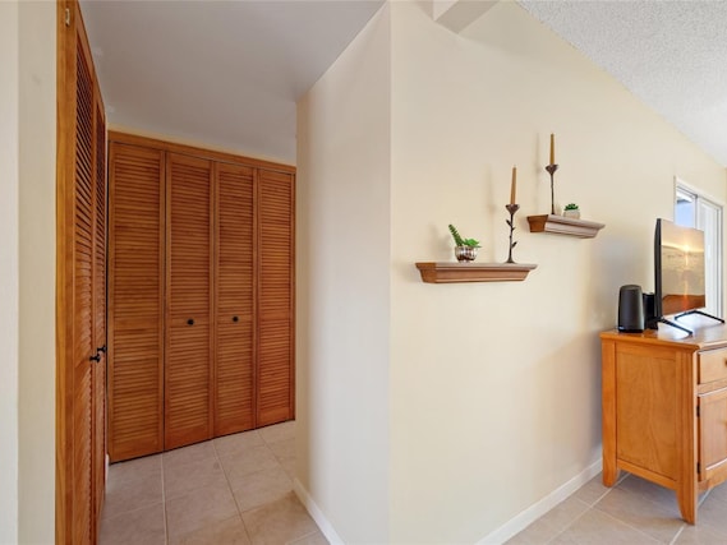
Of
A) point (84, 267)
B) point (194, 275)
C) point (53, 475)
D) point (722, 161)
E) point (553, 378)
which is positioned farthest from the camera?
point (722, 161)

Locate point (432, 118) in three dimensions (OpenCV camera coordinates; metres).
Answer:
(0.26, -0.59, 1.34)

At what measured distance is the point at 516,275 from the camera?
1.51 m

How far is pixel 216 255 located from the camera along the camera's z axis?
2.60 metres

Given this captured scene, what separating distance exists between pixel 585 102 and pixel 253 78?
6.09 ft

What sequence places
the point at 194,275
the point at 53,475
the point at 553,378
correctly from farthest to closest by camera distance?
1. the point at 194,275
2. the point at 553,378
3. the point at 53,475

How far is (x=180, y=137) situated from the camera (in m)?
2.45

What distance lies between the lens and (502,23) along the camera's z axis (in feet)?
5.22

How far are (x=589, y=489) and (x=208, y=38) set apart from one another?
2.95 metres

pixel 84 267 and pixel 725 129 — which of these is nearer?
pixel 84 267

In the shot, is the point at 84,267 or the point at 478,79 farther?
the point at 478,79

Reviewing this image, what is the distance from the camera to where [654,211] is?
8.46 feet

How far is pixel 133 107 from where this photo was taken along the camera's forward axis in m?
2.05

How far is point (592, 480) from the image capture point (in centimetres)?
203

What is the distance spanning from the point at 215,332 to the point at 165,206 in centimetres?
95

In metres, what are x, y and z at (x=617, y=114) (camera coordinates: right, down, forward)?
(1.64, -1.02, 2.25)

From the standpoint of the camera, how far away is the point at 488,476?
1.53 metres

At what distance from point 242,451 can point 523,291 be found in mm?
2117

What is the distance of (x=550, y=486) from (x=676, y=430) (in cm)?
67

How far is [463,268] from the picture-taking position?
4.17ft

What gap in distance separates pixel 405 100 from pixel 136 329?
2.22 m

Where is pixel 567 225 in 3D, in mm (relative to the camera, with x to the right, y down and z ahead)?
(1012, -234, 1730)

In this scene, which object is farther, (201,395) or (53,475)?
(201,395)
